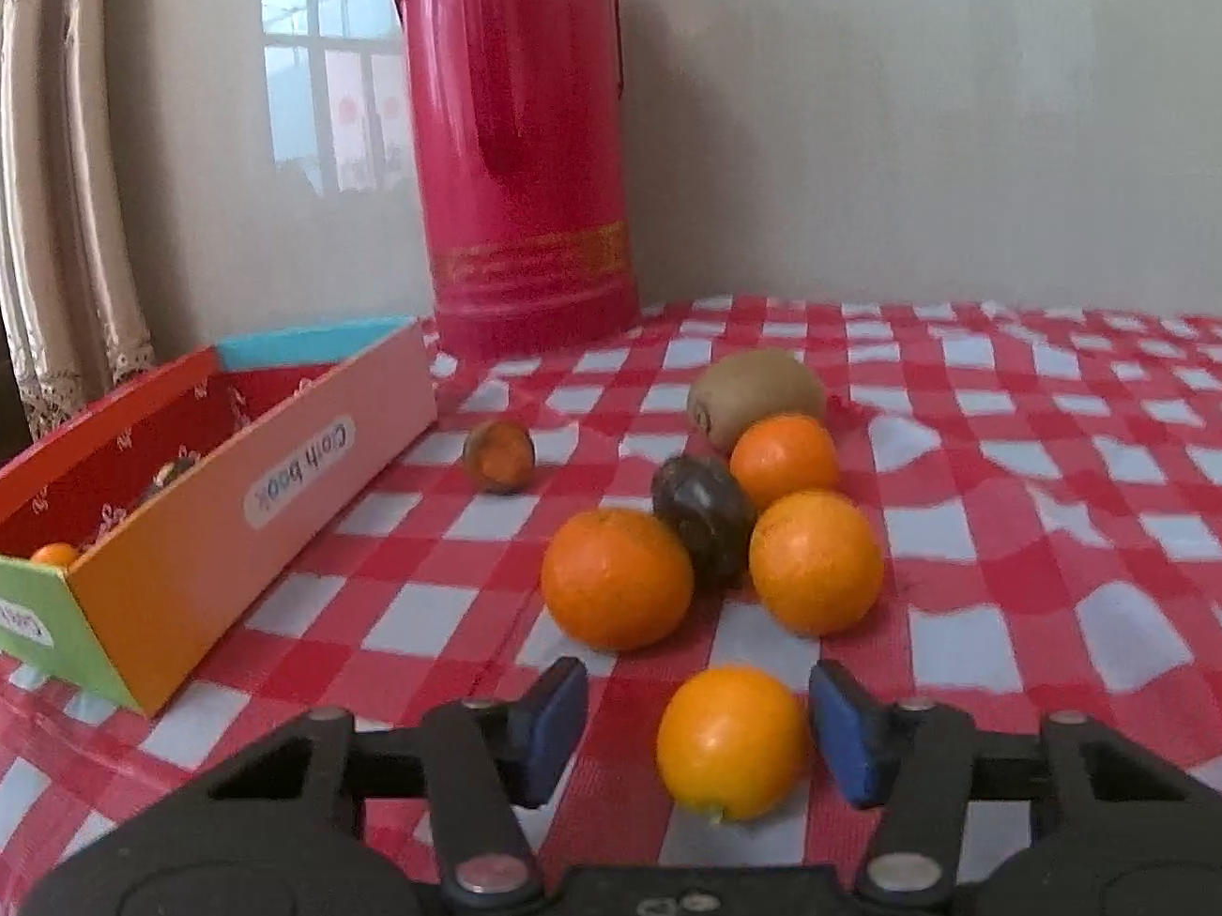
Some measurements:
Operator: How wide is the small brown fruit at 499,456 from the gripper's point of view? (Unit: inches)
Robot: about 1.2 in
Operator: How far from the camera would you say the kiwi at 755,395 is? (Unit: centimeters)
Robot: about 27.3 cm
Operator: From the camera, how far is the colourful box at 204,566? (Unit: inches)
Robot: about 7.6 in
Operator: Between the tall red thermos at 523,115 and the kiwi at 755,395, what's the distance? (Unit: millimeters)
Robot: about 245 mm
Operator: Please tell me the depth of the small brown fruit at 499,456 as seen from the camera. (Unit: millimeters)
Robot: about 271 mm
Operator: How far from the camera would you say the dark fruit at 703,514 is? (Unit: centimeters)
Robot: about 19.7 cm
